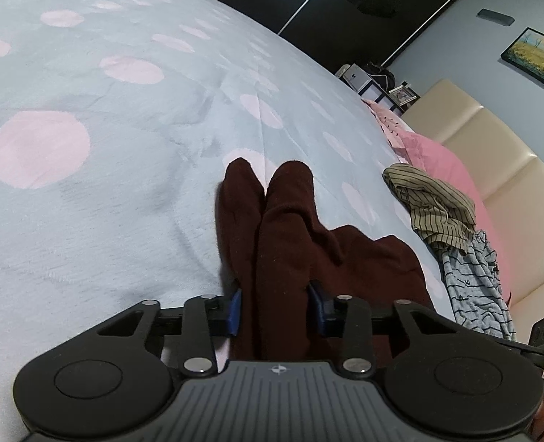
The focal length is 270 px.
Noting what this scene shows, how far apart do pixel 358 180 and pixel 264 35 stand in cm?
82.4

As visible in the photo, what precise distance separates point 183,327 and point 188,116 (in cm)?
20.7

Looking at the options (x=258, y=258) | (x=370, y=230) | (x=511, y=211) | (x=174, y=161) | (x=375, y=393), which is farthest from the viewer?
(x=511, y=211)

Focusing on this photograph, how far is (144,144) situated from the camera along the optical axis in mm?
176

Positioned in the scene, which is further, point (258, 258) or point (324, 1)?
point (324, 1)

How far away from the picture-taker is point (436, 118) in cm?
129.8

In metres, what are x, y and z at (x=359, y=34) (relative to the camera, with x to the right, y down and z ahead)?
(0.735, -1.595, 1.832)

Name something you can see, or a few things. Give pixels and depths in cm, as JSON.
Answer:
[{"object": "grey striped garment", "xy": [473, 280], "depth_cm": 45.2}, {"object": "folded dark maroon garment", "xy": [288, 241], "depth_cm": 14.9}, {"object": "striped olive shirt", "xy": [433, 204], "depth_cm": 47.4}]

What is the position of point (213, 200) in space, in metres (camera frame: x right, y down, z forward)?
(-0.041, -0.015, 0.188)

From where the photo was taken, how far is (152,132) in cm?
18.9

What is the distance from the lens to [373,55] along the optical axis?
6.446 feet

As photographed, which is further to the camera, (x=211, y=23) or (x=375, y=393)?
(x=211, y=23)

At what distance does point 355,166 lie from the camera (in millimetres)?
463

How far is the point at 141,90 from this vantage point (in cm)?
21.1

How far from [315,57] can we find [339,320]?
7.875 feet

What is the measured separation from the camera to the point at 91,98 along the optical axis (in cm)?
16.5

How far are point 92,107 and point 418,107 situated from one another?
1816 millimetres

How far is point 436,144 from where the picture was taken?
860 mm
